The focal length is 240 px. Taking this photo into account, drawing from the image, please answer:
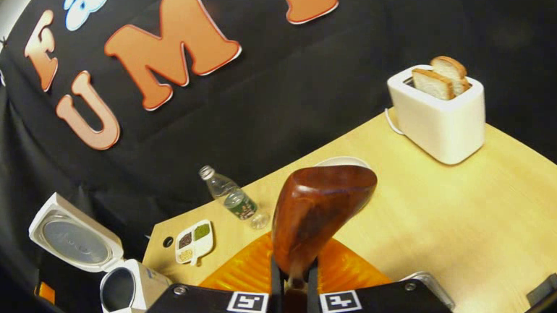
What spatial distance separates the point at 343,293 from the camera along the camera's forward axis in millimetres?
75

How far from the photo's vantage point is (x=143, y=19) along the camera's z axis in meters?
0.32

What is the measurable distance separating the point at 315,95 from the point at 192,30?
302mm

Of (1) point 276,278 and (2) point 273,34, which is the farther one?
(2) point 273,34

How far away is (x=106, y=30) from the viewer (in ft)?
1.01

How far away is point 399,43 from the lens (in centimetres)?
43.2

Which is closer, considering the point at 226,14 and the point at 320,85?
the point at 226,14

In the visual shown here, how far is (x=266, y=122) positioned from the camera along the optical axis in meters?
0.51

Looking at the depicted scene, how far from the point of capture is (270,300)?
7.6cm

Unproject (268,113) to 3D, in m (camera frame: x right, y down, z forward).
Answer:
(-0.022, -0.104, 0.495)

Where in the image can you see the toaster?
(440,110)

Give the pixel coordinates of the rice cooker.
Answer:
(119, 289)

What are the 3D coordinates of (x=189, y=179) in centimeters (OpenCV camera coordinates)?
(-22.7, 7.2, 56.7)

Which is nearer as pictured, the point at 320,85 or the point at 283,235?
the point at 283,235

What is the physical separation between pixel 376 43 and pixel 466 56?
353 mm

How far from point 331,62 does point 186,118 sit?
339 mm

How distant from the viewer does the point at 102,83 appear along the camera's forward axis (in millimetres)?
369

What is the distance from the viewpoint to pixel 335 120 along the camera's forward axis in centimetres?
52.8

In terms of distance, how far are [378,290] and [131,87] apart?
0.53 meters
